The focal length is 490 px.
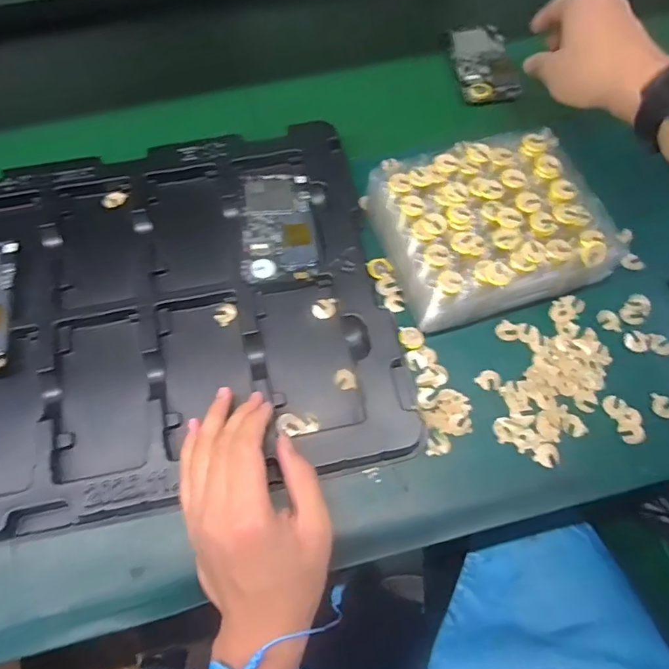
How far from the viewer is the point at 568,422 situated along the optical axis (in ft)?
1.334

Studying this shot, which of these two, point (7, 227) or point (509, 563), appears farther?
point (509, 563)

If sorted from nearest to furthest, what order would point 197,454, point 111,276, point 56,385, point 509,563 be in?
1. point 197,454
2. point 56,385
3. point 111,276
4. point 509,563

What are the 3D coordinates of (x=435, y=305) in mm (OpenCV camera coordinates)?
(81, -23, 402)

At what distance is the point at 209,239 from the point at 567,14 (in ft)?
1.170

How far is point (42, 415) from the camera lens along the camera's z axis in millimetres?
371

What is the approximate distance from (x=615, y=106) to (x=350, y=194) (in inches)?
8.66

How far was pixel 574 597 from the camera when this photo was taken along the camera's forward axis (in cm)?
48.5

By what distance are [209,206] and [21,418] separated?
0.786 feet

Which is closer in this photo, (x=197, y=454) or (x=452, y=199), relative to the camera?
(x=197, y=454)

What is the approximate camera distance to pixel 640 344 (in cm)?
43.6

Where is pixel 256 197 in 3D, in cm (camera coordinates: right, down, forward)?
(-7.4, -13.0, 45.6)

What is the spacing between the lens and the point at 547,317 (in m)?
0.437

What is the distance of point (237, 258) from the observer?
1.398 feet

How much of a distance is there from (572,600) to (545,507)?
6.08 inches

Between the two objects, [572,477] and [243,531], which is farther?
[572,477]

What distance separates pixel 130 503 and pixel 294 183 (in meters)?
0.312

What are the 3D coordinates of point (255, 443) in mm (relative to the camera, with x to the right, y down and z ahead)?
(-51, 69, 314)

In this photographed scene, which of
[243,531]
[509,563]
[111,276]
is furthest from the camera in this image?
[509,563]

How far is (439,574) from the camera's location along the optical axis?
1.881ft

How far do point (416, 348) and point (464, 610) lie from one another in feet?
0.822

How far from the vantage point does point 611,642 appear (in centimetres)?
45.5

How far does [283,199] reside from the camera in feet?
1.498
